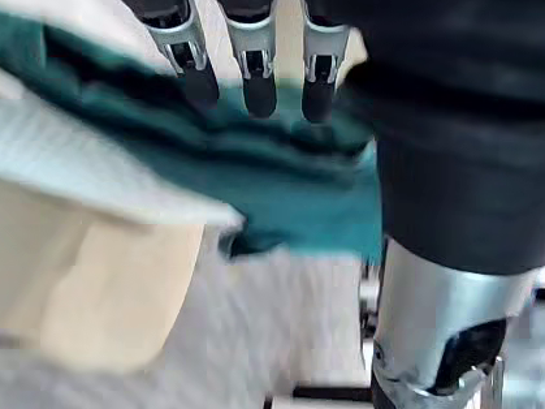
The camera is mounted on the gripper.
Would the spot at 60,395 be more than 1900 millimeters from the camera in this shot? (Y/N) N
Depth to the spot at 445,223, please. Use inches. 2.8 inches
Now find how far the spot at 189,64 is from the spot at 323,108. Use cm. 5.5 centimeters
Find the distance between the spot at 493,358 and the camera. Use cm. 9.9 centimeters
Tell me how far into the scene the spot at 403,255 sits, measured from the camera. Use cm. 8.7 centimeters
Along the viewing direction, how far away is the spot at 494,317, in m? 0.087 meters
